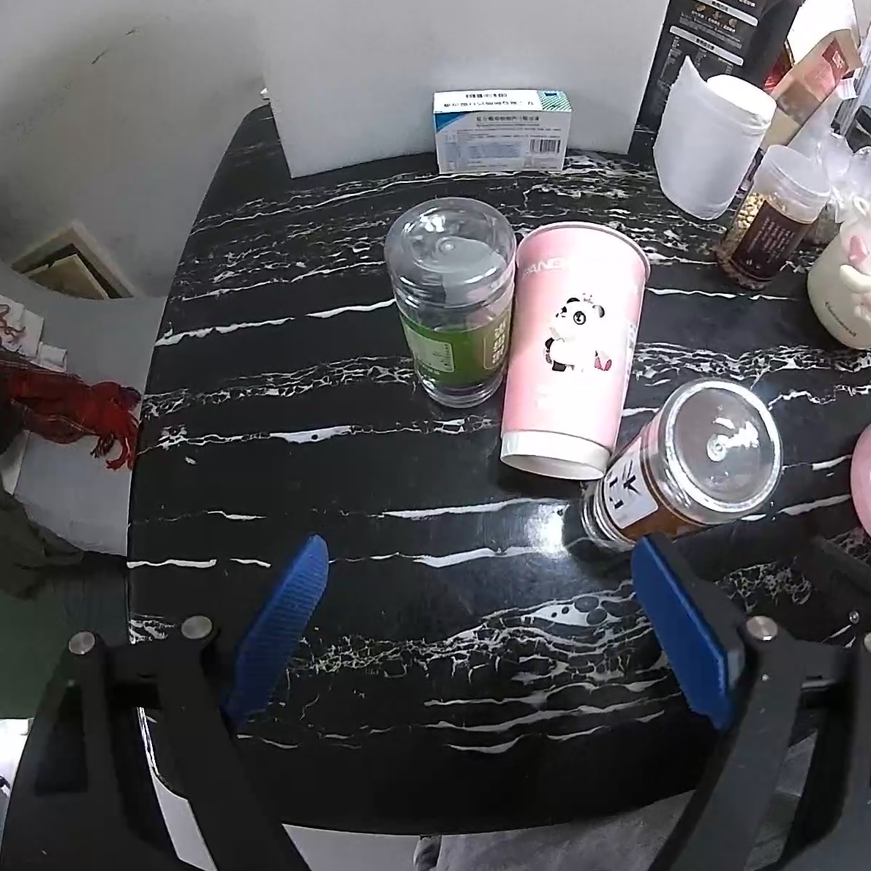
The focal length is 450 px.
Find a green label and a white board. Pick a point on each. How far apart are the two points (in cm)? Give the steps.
Green label: at (463, 356), depth ≈ 22.7 cm
White board: at (366, 88), depth ≈ 31.8 cm
Offset across the image ≈ 27.5 cm
Depth offset = 31.8 - 22.7 = 9.1 cm
Straight-line distance = sqrt(offset across the image^2 + depth offset^2) = sqrt(27.5^2 + 9.1^2) = 29.0 cm
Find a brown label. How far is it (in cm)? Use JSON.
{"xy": [772, 237], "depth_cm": 27.6}
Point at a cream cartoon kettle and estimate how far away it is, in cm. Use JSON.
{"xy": [853, 296], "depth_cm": 25.5}
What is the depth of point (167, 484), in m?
0.27
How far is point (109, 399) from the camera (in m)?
0.58
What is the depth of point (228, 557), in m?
0.25
